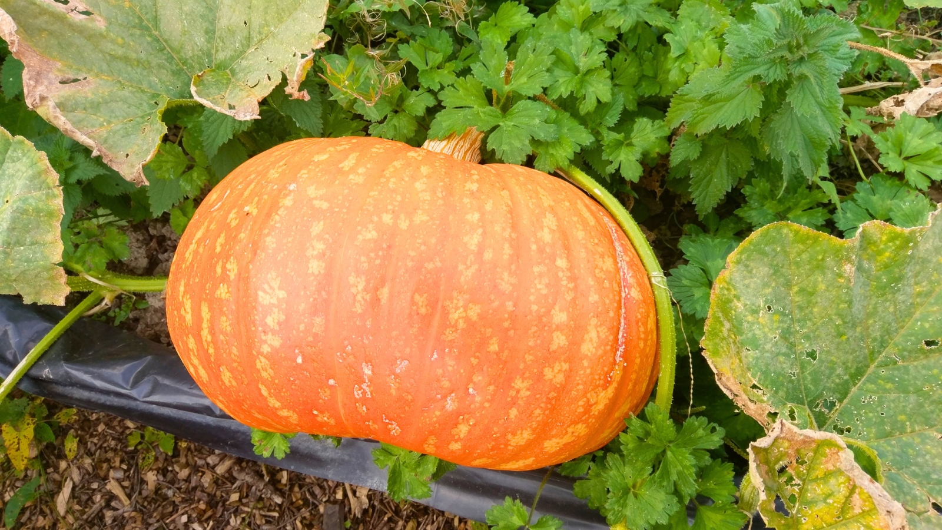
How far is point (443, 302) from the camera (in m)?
0.58
